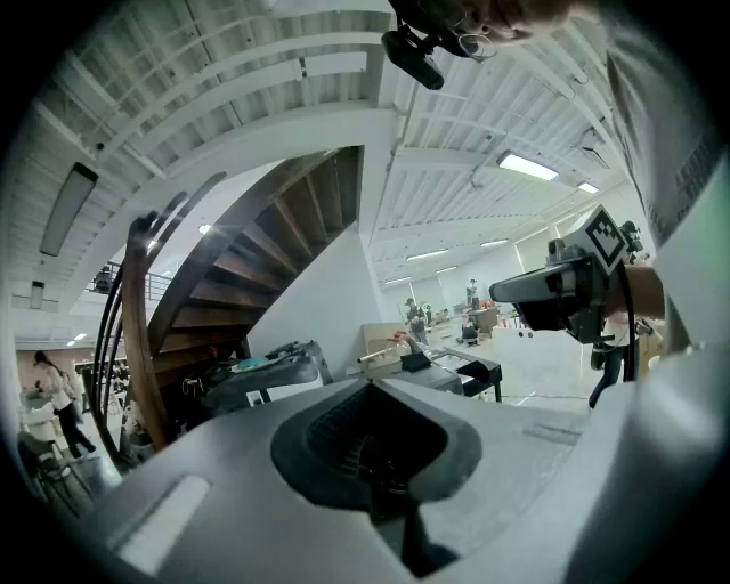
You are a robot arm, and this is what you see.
**Question:** Depth of the surface at (341, 358) minus depth of the surface at (334, 142)? Tell me briefly.
**Answer:** Approximately 112 cm.

**Question:** Do you think the surface at (373, 291) or the surface at (333, 159) is closer to the camera? Tell me briefly.
**Answer:** The surface at (333, 159), I think.

**Question:** I'd like the distance from the camera to the surface at (286, 199). Tell me briefly.
**Answer:** Roughly 114 cm.

**Question:** Please give distance of the surface at (277, 387) from the surface at (373, 291). Tell me briefly.
**Answer:** ~165 cm

**Question:** Say the depth of the surface at (259, 229). Tell me briefly.
**Answer:** 113 cm.

**Question:** Could you estimate how far the surface at (277, 387) is from the camera? Tell me briefly.
**Answer:** I'd estimate 75 cm.

**Question:** how far the surface at (341, 358) from the surface at (286, 199)
Tell me briefly.
**Answer:** It's about 178 cm.

